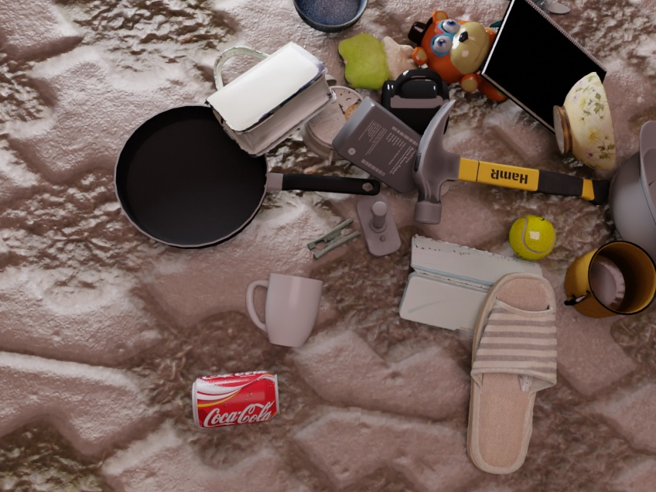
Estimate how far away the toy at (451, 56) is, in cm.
106.3
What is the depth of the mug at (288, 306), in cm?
94.5
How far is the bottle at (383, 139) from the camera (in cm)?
99.3
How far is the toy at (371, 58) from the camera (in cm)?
106.2
